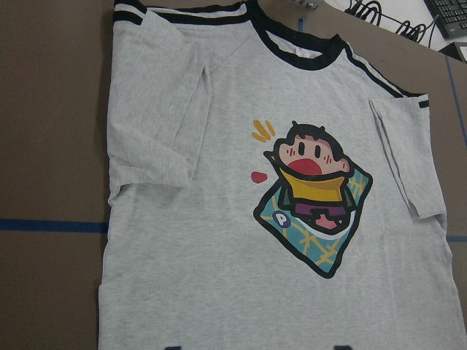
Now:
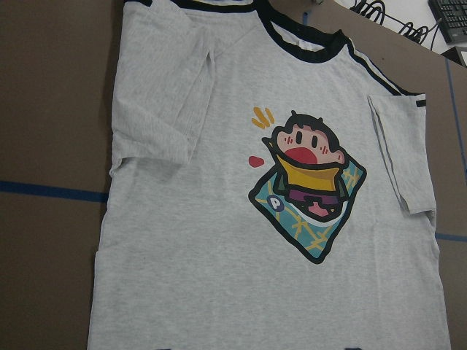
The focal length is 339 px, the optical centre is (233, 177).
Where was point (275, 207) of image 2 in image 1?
[281, 223]
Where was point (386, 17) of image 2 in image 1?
[382, 17]
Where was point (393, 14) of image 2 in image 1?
[389, 13]
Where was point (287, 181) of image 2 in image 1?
[292, 195]
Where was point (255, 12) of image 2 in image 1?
[249, 22]
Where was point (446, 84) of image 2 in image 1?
[447, 81]
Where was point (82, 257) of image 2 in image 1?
[84, 292]
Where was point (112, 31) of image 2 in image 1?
[103, 53]
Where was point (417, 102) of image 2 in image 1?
[420, 103]
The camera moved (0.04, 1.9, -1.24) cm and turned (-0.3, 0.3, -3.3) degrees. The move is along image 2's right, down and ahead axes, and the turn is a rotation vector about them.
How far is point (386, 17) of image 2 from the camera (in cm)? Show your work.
In image 1: (382, 17)
Lens distortion: small
Without the rotation = (382, 17) rotated by (0.3, -0.3, 3.3) degrees = (389, 24)
Parallax in y = 24 - 17 = 7 px, too small to triangulate
Depth by eye ≈ 85.7 cm
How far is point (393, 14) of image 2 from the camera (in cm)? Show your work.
In image 1: (389, 13)
Lens distortion: small
Without the rotation = (389, 13) rotated by (0.3, -0.3, 3.3) degrees = (396, 20)
Parallax in y = 20 - 14 = 6 px, too small to triangulate
Depth by eye ≈ 87.9 cm
